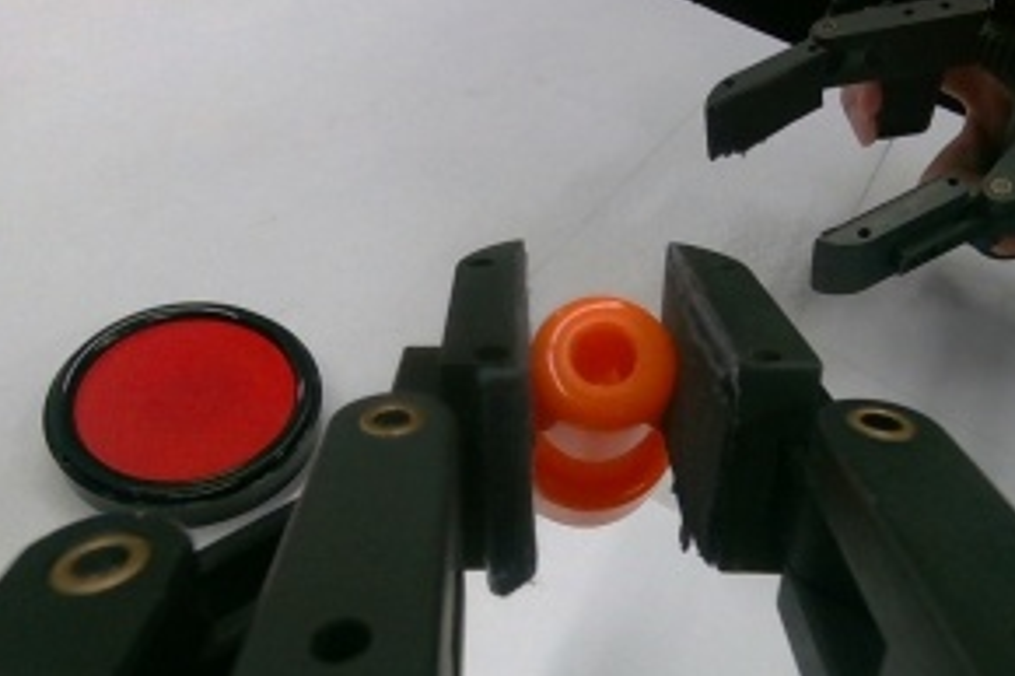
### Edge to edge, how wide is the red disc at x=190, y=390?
0.056 m.

